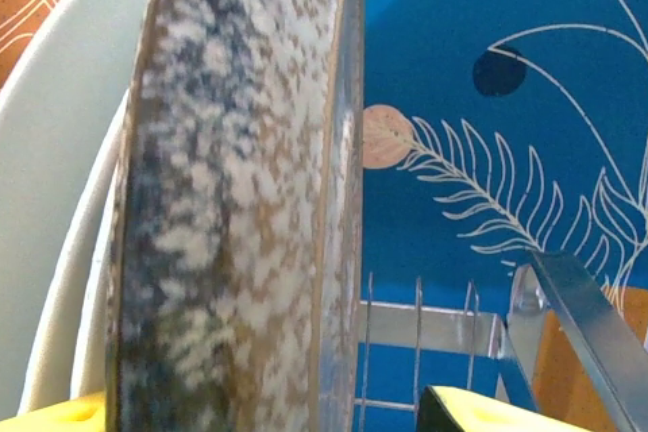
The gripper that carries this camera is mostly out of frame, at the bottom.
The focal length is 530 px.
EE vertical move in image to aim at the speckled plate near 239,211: Up
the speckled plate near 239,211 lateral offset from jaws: Left 0.7cm
